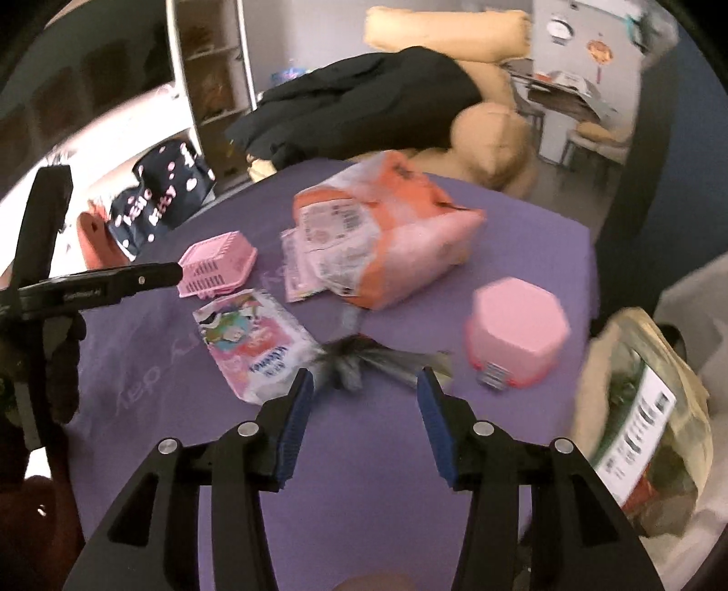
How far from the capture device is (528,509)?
0.10 meters

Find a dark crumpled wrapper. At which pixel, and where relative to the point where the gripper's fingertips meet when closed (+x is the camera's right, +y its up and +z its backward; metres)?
(364, 359), offset (-0.001, 0.005, -0.035)

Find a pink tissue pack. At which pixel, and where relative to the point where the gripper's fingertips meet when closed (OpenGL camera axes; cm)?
(255,343), offset (-7.8, 1.0, -5.9)

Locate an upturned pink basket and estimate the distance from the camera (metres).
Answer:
[216,264], 0.227 metres

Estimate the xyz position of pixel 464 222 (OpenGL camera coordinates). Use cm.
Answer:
(6.9, 5.7, -18.0)

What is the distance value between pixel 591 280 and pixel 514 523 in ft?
0.90

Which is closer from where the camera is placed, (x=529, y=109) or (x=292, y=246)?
(x=292, y=246)

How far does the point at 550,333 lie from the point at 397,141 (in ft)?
1.91

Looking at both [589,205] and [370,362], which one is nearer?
[370,362]

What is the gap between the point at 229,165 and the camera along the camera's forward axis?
168.0cm

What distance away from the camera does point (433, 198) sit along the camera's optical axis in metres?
0.21

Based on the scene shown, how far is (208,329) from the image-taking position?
0.20 metres

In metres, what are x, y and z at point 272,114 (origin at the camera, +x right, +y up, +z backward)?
(-0.237, 0.493, -0.573)

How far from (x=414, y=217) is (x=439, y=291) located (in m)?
0.06

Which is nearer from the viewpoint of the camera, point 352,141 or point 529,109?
point 352,141

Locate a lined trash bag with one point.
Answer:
[646,409]

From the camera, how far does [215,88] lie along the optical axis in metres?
1.26

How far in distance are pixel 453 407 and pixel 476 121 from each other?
54.2 centimetres

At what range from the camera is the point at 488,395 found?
6.01 inches

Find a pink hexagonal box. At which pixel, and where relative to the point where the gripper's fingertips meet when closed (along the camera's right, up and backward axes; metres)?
(517, 328), offset (0.087, 0.024, -0.016)

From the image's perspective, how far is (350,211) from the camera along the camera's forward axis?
249mm

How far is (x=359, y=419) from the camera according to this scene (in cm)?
15.3
